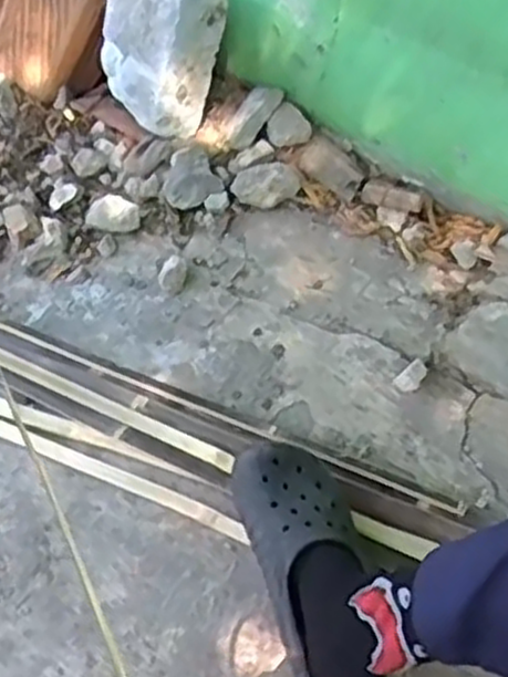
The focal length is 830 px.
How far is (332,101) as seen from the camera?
1.378 metres

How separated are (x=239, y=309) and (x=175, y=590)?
43.4 centimetres

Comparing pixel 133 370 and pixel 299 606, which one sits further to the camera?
pixel 133 370

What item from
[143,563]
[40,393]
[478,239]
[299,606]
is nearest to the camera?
[299,606]

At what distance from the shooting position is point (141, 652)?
34.95 inches

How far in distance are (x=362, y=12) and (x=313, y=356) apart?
50.9 cm

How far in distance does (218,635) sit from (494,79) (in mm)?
804

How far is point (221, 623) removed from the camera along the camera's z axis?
0.914 m

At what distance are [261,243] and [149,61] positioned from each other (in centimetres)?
33.8

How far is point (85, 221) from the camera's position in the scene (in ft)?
4.290

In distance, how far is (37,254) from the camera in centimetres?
128.4

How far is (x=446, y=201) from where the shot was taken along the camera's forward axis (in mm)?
1340

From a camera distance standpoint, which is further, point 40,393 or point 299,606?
point 40,393

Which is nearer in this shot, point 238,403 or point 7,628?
point 7,628

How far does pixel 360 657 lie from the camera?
83.1 cm

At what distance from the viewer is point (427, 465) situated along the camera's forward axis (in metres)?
1.036

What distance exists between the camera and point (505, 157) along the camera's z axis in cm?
121.5

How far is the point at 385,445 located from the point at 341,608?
0.883 ft

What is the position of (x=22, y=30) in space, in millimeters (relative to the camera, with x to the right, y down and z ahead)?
(-415, -553, 1472)

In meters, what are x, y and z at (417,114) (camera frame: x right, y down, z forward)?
(0.243, -0.334, 1.267)

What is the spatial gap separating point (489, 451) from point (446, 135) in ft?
1.582

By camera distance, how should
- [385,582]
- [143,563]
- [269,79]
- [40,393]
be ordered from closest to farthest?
1. [385,582]
2. [143,563]
3. [40,393]
4. [269,79]

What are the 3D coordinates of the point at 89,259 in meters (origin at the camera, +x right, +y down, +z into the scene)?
(-0.258, -0.124, 1.288)
